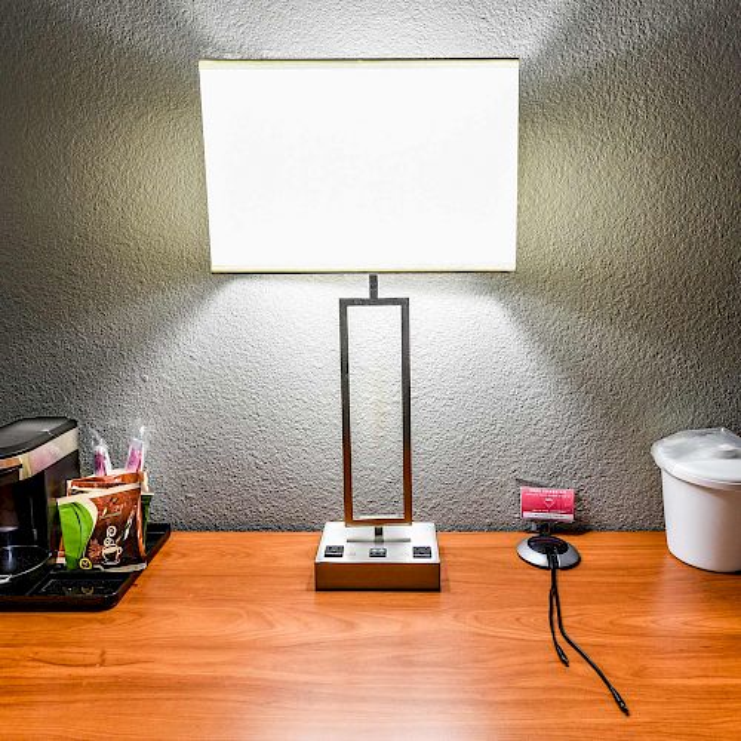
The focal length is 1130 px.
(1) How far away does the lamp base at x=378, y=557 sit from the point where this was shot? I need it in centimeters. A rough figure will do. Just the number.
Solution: 142
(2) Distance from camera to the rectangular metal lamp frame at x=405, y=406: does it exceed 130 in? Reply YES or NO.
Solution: NO
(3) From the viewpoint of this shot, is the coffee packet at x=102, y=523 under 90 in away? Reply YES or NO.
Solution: YES
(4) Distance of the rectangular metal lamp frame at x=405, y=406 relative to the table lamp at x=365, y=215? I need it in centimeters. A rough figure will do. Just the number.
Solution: 25
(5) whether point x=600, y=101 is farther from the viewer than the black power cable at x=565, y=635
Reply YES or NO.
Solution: YES
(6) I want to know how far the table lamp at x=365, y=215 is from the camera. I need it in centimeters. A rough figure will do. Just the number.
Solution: 132
